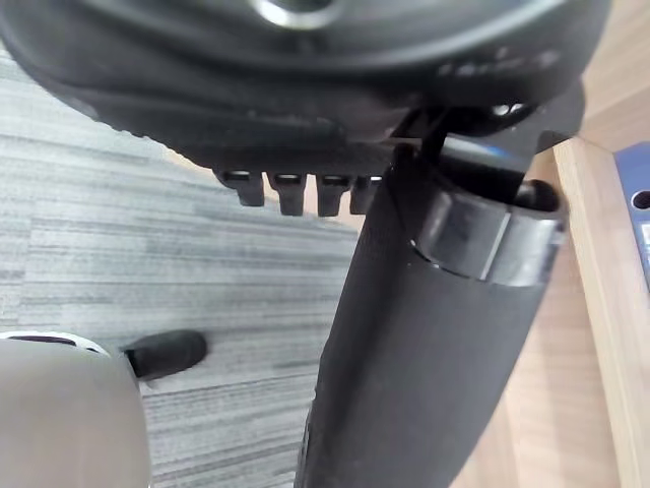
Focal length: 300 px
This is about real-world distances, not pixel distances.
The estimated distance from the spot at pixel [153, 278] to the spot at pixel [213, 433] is 29 centimetres.
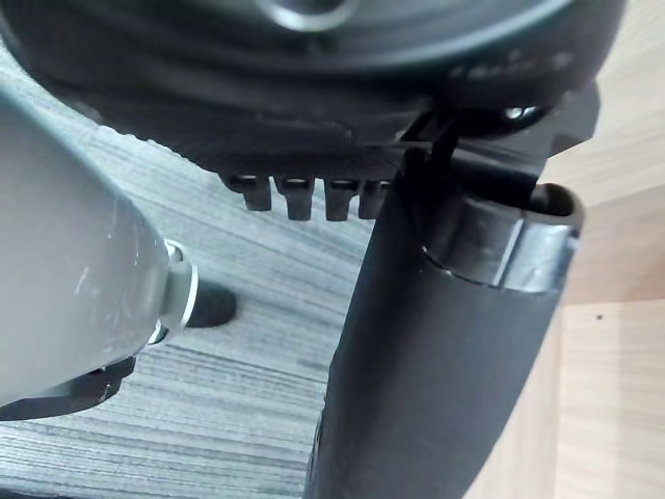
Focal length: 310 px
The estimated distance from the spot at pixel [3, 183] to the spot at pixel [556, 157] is 45 centimetres.
